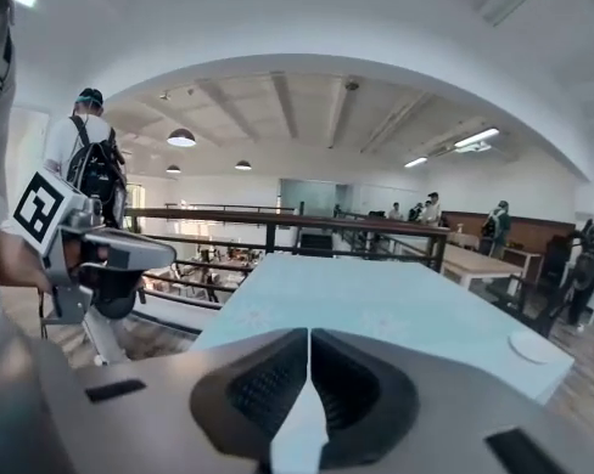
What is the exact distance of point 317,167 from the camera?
20.131 ft

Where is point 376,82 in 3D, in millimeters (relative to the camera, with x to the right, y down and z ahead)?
(1461, -2946, 2632)

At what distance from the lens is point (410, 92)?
265.1 centimetres

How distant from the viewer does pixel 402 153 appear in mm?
5526

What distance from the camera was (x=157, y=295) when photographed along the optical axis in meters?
1.45

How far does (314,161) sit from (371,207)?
8.510ft

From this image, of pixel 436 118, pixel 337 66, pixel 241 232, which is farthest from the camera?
pixel 241 232

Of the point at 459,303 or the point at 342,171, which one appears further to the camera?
the point at 342,171

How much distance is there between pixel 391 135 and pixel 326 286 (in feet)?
18.48

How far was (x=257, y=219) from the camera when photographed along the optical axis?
1.21 m

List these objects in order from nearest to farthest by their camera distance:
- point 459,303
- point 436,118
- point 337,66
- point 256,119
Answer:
point 459,303 → point 337,66 → point 436,118 → point 256,119

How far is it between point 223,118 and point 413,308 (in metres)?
6.10

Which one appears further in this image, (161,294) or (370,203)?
(370,203)

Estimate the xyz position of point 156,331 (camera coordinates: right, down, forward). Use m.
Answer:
(-1.187, 0.787, 1.240)

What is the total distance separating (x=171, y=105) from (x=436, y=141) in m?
7.17

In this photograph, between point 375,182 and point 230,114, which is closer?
point 230,114

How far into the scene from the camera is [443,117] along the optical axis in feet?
9.47

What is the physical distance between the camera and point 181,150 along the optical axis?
6.23 meters

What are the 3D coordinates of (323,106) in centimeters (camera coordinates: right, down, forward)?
(63.3, -337.4, 407.4)

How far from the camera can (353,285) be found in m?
0.72

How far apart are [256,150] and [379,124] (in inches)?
164.59

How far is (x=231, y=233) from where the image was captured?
23.480ft

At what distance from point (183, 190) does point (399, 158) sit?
27.407ft
